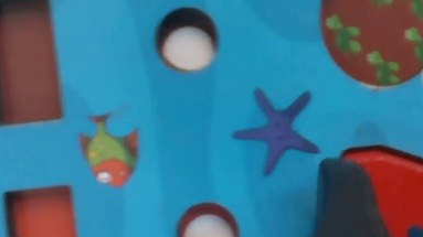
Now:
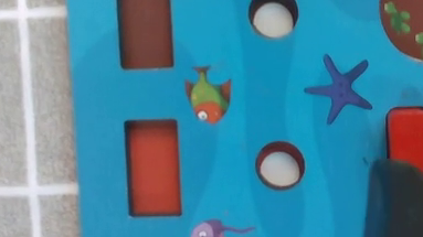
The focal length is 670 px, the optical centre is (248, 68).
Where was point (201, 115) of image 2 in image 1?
[103, 176]
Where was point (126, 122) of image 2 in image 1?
[6, 194]
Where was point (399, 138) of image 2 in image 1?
hidden
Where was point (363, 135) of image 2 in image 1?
[312, 187]
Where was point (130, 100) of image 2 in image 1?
[10, 164]
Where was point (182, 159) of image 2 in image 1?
[82, 236]
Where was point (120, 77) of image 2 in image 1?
out of view
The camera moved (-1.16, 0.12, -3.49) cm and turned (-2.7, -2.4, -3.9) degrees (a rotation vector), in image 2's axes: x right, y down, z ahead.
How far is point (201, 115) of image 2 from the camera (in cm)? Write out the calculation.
Match in image 1: (103, 176)
Lens distortion: small
With the camera's turn undone = (103, 176) rotated by (2.7, 2.4, 3.9) degrees = (127, 134)
Parallax in x = 127 - 201 = -74 px
Pixels from centre = 127 - 248 = -121 px
Depth = (focal length * move right - pixels from centre * move ahead) / parallax = (670 * (-1.16) - (-121) * (-3.49)) / (-74) = (-777.2 - 422.29) / (-74) = -1199.49 / (-74) = 16.2 cm
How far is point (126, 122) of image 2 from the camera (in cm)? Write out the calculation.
Match in image 1: (6, 194)
Lens distortion: small
With the camera's turn undone = (6, 194) rotated by (2.7, 2.4, 3.9) degrees = (32, 145)
Parallax in x = 32 - 126 = -94 px
Pixels from centre = 32 - 248 = -216 px
Depth = (focal length * move right - pixels from centre * move ahead) / parallax = (670 * (-1.16) - (-216) * (-3.49)) / (-94) = (-777.2 - 753.84) / (-94) = -1531.04 / (-94) = 16.3 cm
